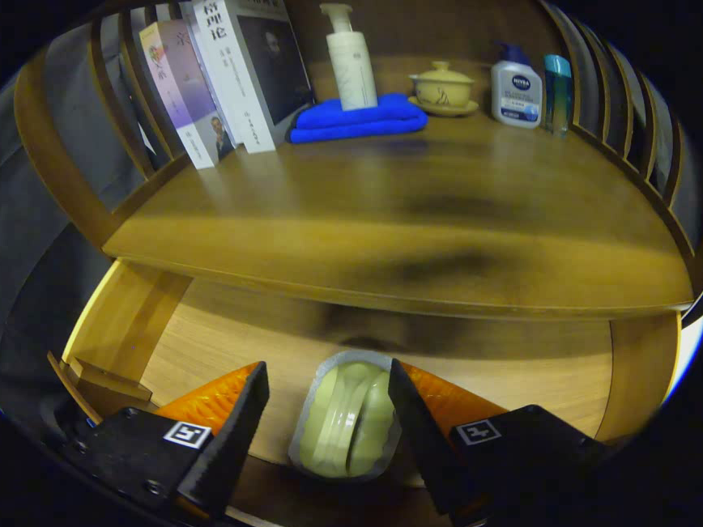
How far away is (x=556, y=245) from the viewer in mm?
113

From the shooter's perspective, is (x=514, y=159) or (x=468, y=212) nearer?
(x=468, y=212)

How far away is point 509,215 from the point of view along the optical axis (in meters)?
0.133

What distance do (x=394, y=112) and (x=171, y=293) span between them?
30.9 centimetres

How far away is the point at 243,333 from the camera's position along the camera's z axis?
21.6 centimetres

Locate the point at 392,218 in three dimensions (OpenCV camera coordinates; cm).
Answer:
(2.3, -2.8, 14.4)

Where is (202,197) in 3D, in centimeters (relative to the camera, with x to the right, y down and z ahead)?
(-12.8, -6.7, 19.7)

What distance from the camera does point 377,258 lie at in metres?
0.126

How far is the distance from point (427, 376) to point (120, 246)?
266mm

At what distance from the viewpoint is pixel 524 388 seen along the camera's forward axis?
154 millimetres

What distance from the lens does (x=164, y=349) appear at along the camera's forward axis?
0.205 meters

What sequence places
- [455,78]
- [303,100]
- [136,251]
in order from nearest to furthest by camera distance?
[136,251]
[455,78]
[303,100]

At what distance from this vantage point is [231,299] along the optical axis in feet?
0.791

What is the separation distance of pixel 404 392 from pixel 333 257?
8.3 centimetres

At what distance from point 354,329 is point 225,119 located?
275 millimetres

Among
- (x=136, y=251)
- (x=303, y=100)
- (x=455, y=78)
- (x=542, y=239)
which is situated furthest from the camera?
(x=303, y=100)

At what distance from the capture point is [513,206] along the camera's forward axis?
139mm

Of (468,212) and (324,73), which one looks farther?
(324,73)

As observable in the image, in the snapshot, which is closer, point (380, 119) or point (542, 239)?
point (542, 239)

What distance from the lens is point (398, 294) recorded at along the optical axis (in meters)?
0.112

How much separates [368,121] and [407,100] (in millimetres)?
92

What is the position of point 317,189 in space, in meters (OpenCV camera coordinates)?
(-0.023, -0.058, 0.175)

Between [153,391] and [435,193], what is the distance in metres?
0.309
